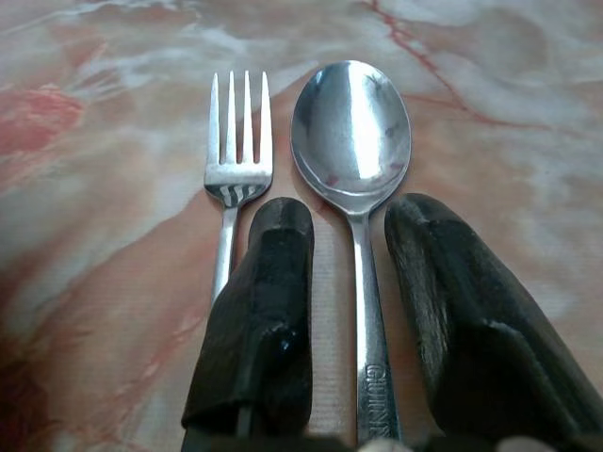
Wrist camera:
Query: Q: distance between point column 171, row 303 and the spoon at column 351, row 131? Measure in cm.
Result: 7.8 cm.
Query: how far is it the fork at column 231, row 141 to point column 347, row 378
Measure in cm.
Result: 9.3 cm.
Query: Is the fork at column 231, row 141 less than 30 cm out from the lens? Reply YES or NO.
Result: YES.
